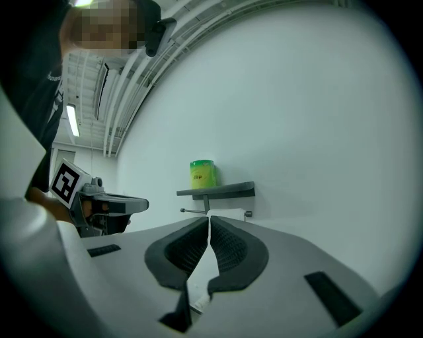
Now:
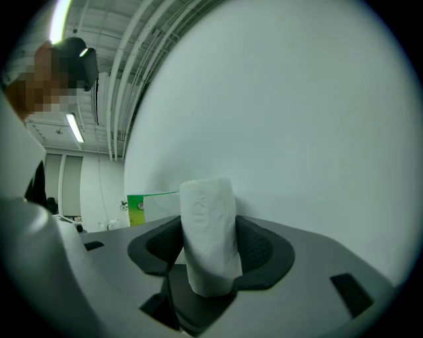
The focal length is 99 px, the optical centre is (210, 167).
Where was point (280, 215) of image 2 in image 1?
[256, 163]
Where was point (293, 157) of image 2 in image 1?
[258, 147]
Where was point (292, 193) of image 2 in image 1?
[258, 156]
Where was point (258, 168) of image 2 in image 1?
[248, 150]
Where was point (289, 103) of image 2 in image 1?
[259, 132]
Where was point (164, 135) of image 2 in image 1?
[198, 136]
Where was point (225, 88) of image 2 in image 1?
[237, 121]
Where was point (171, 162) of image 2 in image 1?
[207, 151]
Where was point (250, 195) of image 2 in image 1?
[246, 158]
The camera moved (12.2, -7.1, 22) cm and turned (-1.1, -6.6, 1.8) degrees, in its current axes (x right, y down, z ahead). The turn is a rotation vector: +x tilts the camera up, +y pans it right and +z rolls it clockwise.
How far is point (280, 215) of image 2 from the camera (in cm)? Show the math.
In image 1: (256, 163)
Lens distortion: too large to triangulate
Depth ≈ 7.8 cm
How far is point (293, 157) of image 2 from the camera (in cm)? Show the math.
In image 1: (258, 147)
Lens distortion: too large to triangulate
Depth ≈ 7.5 cm
